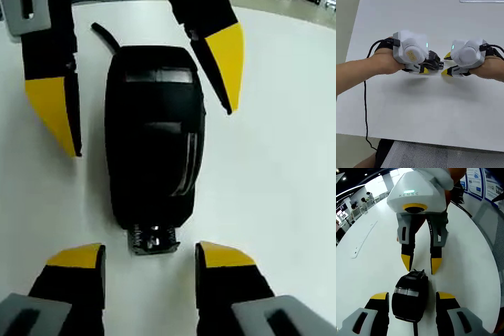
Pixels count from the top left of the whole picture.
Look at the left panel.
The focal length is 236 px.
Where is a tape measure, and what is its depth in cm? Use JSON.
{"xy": [152, 138], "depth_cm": 9.5}
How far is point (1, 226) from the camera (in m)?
0.13
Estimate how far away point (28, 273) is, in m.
0.11
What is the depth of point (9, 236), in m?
0.12
